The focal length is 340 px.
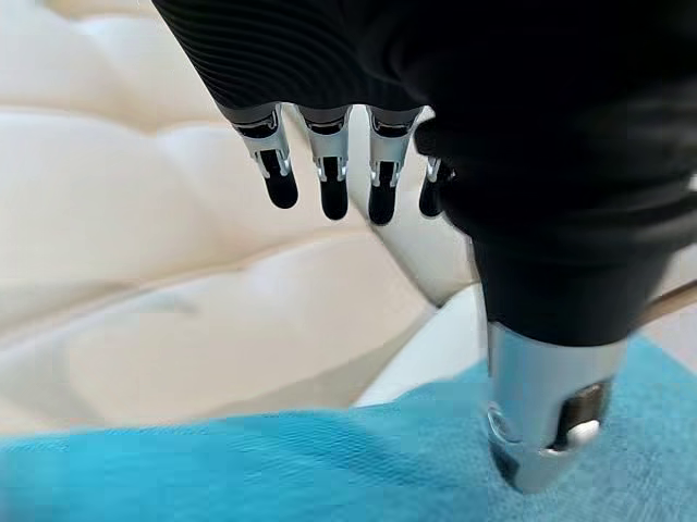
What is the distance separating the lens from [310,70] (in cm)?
8.0

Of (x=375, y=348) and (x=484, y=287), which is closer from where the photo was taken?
(x=484, y=287)

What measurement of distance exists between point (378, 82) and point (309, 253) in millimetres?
390

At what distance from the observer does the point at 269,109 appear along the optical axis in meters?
0.12

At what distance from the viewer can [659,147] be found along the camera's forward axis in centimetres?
4.4

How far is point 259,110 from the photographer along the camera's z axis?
0.381ft

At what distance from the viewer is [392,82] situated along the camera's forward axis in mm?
65

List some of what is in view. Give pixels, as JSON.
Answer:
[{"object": "blue cloth", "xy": [218, 479]}]

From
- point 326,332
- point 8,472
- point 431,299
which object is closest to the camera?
point 8,472

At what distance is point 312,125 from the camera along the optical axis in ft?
0.50

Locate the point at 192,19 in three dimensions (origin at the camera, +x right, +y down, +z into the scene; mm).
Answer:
(-32, -51, 66)

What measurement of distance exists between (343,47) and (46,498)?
0.17 meters

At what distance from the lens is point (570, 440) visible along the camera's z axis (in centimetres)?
7.7

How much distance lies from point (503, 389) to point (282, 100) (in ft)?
0.32

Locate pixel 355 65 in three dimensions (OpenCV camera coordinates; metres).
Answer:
(0.000, -0.049, 0.078)

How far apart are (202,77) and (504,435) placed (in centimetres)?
12.0

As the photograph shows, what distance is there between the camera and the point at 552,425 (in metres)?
0.08

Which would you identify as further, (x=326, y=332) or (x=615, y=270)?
(x=326, y=332)
